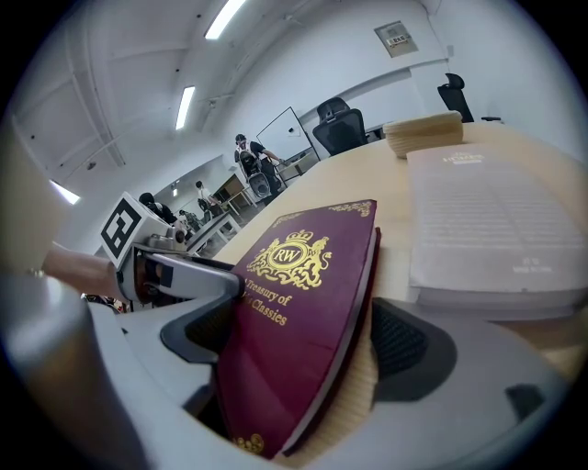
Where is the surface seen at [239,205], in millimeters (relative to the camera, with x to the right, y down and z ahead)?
(-2584, -1110, 5584)

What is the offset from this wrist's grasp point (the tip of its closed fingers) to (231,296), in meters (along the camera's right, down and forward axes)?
(-0.052, 0.004, 0.001)

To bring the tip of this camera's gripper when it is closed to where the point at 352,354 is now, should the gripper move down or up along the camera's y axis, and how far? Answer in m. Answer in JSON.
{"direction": "down", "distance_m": 0.035}

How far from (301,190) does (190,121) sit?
15.552 ft

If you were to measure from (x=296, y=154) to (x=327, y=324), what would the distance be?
3.190m

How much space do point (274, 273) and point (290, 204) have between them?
31.2 centimetres

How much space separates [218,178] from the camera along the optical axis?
5.183 m

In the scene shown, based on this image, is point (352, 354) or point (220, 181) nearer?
point (352, 354)

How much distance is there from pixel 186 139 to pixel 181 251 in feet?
16.464

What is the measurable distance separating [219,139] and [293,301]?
527.0cm

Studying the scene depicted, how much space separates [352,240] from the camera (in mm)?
104

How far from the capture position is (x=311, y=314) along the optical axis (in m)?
0.075

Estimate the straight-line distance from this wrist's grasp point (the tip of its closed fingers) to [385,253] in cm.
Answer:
10.2

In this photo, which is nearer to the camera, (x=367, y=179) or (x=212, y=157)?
(x=367, y=179)

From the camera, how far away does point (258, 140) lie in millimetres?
2930

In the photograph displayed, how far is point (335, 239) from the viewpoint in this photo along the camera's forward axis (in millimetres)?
115

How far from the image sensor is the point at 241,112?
2663 mm

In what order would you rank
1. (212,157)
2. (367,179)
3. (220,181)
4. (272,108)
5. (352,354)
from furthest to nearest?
(220,181), (212,157), (272,108), (367,179), (352,354)

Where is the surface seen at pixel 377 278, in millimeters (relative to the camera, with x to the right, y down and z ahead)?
(71, 44, 114)

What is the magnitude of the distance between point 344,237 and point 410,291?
71mm

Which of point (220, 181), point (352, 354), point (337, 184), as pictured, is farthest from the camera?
point (220, 181)

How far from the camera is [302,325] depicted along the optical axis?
72mm

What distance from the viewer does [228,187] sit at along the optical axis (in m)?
5.267

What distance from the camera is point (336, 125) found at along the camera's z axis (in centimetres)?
108.9

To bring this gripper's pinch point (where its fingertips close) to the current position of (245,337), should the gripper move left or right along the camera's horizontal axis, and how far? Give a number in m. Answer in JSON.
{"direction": "left", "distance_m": 0.032}

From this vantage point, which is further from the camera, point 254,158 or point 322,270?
point 254,158

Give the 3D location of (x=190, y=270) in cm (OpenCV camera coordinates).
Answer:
(-9.6, 3.4, 10.1)
